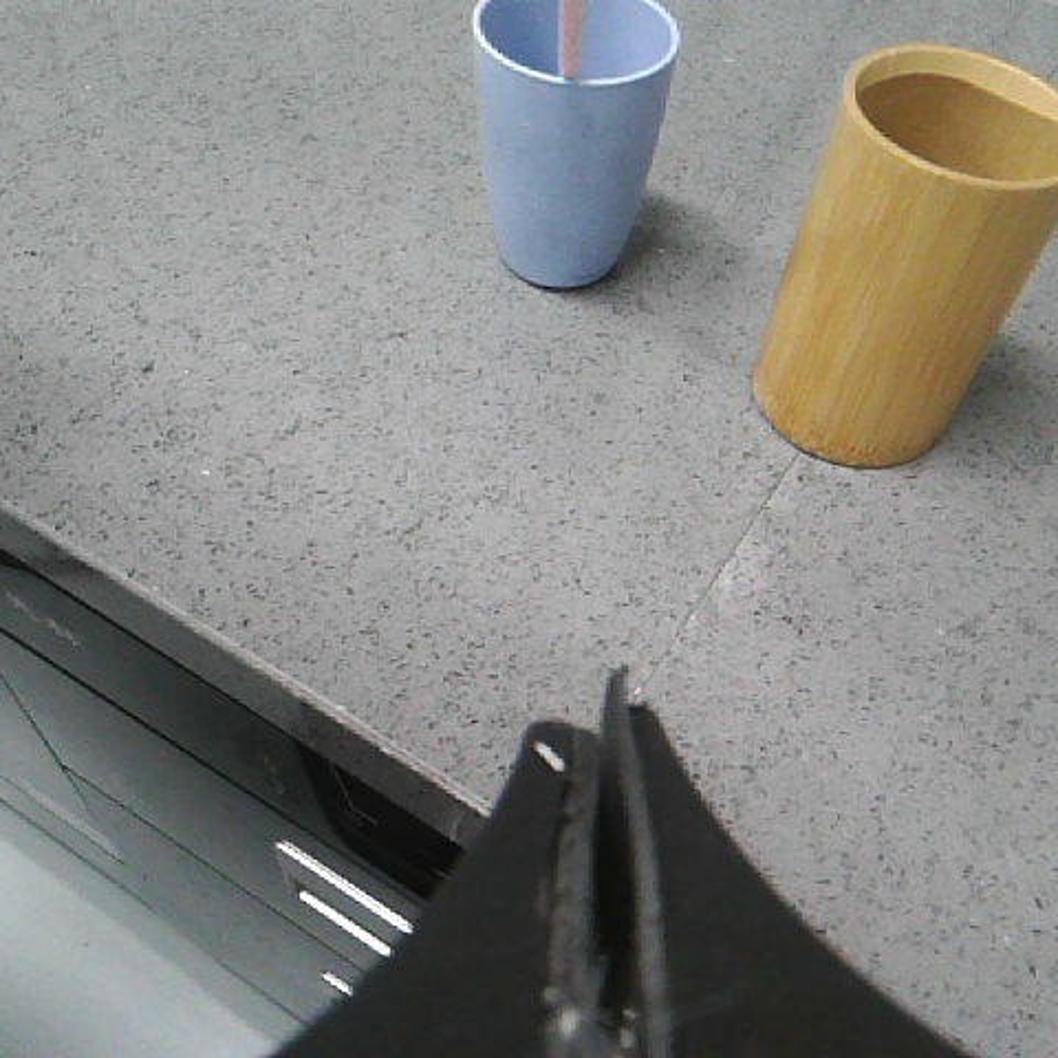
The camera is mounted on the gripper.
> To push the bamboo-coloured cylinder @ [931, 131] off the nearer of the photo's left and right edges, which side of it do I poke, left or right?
left
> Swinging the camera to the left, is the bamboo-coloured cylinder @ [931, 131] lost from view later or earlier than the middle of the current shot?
earlier
